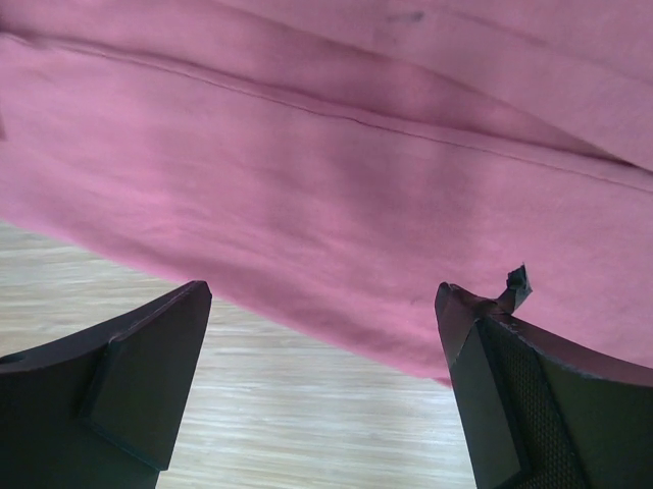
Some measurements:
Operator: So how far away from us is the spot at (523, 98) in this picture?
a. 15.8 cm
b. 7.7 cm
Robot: a
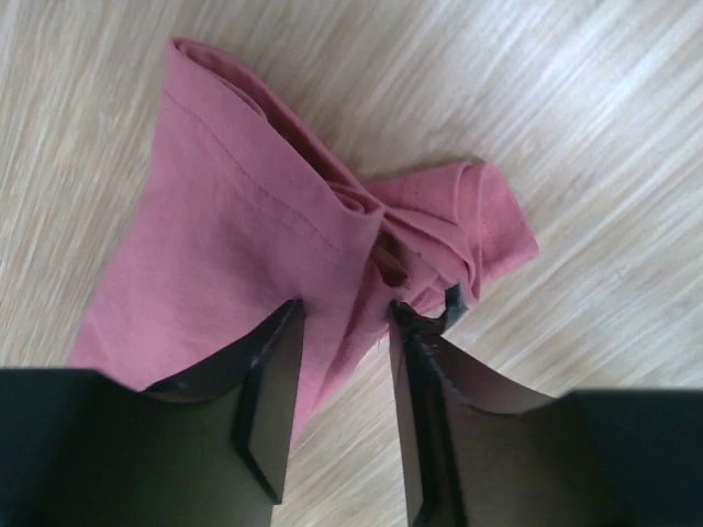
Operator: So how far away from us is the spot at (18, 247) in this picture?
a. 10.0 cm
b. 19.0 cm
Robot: b
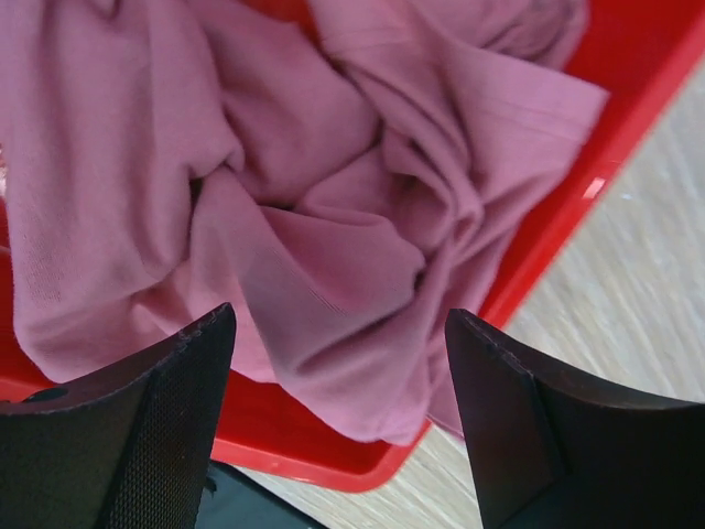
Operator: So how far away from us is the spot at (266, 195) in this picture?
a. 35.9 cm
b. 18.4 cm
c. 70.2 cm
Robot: b
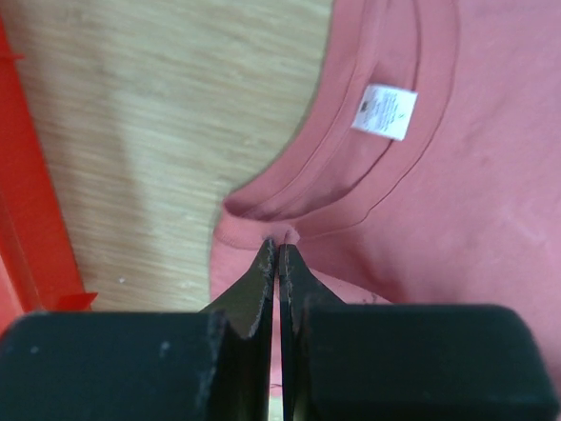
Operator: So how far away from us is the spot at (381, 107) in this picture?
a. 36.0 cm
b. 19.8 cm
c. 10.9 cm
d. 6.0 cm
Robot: b
